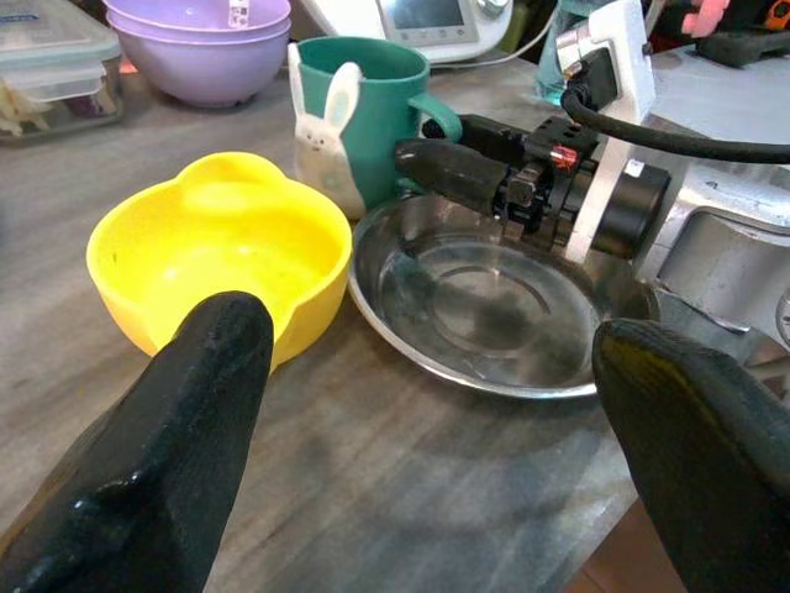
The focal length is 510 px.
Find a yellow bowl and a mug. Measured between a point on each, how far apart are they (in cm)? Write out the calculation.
Yellow bowl: at (228, 225), depth ~ 26.2 cm
Mug: at (358, 87), depth ~ 25.7 cm
Difference in the image plane ~ 9.7 cm
Depth difference = 26.2 - 25.7 = 0.5 cm
Straight-line distance = sqrt(difference in the image plane**2 + depth difference**2) = sqrt(9.7**2 + 0.5**2) = 9.7 cm
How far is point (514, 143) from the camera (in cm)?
27.1
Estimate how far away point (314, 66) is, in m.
0.29
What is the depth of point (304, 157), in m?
0.30
